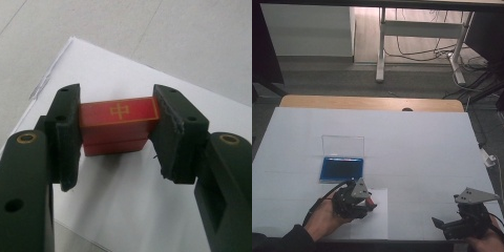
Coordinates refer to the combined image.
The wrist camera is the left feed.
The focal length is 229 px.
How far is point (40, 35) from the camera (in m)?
0.159
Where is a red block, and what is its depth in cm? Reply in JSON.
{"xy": [116, 125], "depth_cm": 9.9}
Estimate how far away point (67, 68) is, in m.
0.148
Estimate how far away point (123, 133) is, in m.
0.105
